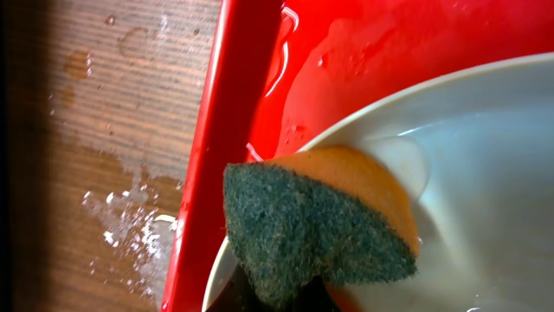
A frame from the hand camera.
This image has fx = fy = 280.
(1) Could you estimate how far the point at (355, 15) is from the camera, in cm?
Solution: About 8.6 cm from the camera.
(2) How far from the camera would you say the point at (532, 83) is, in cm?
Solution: Approximately 7.2 cm.
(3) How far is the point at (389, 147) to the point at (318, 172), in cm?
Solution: I get 2.9 cm.
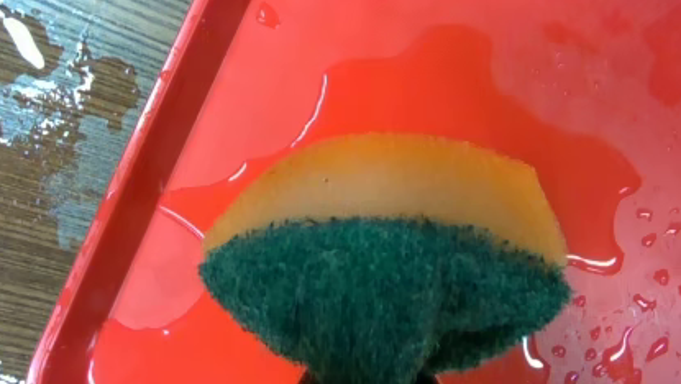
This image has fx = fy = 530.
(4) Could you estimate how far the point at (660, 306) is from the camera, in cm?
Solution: About 21.5 cm from the camera.
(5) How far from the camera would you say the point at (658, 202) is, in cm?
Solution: Approximately 21.0 cm.
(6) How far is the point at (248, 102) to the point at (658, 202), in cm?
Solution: I get 16.7 cm.
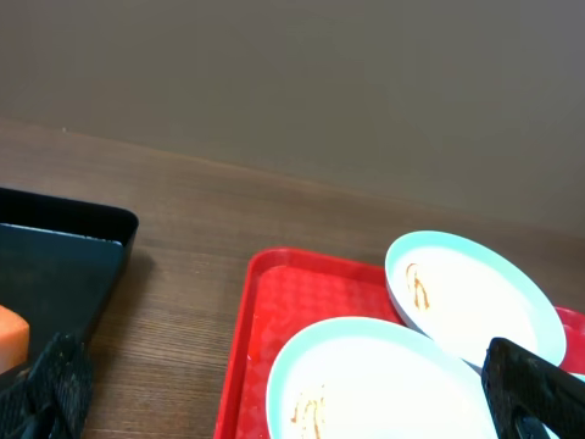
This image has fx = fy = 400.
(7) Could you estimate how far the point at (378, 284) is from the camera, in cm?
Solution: About 42.3 cm from the camera.
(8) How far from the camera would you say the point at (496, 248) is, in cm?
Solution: Approximately 58.2 cm.
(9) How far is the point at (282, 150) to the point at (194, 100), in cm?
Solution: I get 14.6 cm.
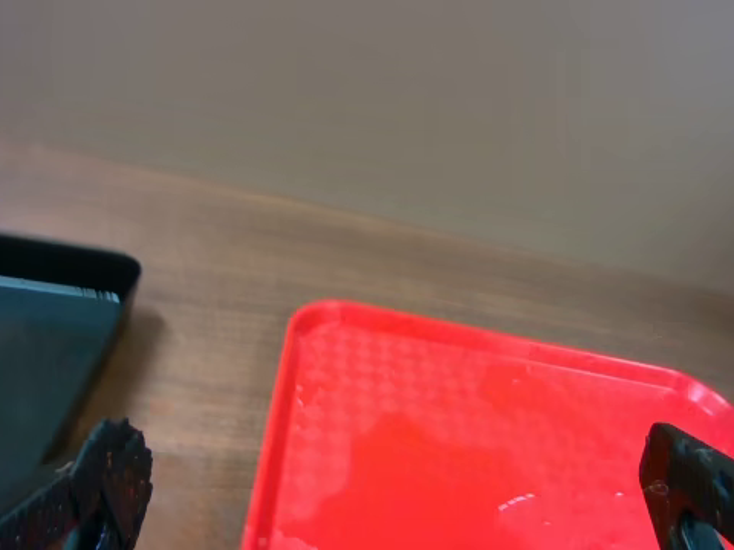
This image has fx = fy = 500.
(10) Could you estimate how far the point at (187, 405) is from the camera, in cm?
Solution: About 30.6 cm from the camera.
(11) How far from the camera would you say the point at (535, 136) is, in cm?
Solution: Approximately 58.7 cm.
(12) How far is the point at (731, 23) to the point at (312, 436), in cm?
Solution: I get 63.1 cm.
